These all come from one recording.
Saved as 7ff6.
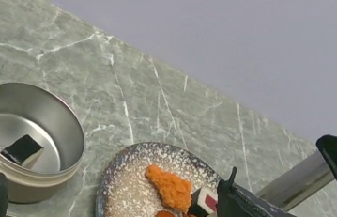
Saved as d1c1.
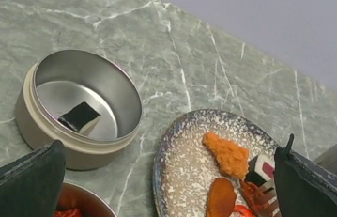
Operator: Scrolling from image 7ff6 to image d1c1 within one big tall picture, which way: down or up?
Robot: down
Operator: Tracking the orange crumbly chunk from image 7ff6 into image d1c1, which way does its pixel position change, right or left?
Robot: right
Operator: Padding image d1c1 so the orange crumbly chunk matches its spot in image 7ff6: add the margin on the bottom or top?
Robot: top
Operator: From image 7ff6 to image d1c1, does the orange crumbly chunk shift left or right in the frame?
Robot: right
